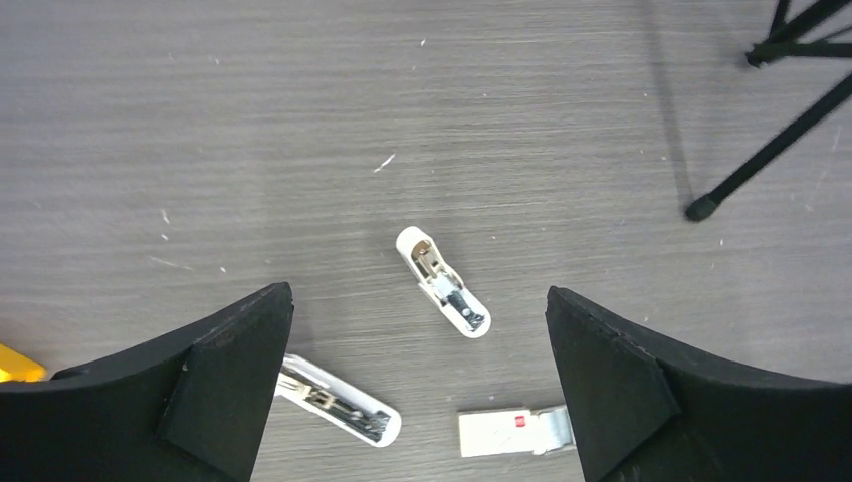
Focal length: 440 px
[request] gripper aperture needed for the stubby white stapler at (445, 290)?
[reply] 0.029 m
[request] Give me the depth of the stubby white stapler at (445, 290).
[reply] 0.341 m
